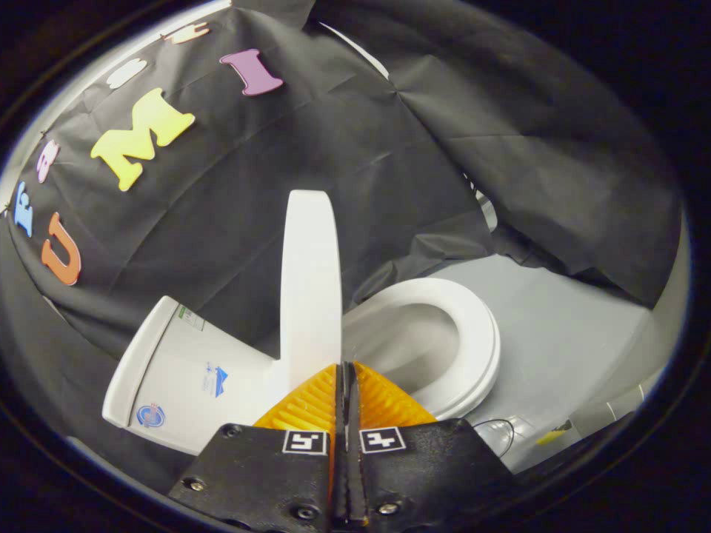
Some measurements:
Estimate the distance between the camera and the tank at (x=186, y=377).
=> It's 29.7 cm away.
So how much further back is the spot at pixel (x=444, y=221) than the spot at pixel (x=241, y=392), then?
=> Around 67.9 cm deeper.
Compute the depth of the spot at pixel (x=457, y=406) in camera coordinates.
=> 26.5 cm or so.
How much more remote from the camera is the spot at pixel (x=203, y=277) than the spot at pixel (x=460, y=360)?
=> 54.1 cm.
Pick the nearer of the bowl at (x=408, y=348) and the spot at pixel (x=226, y=295).
=> The bowl at (x=408, y=348) is closest.
the depth at the spot at pixel (x=407, y=352)?
=> Approximately 51.2 cm.
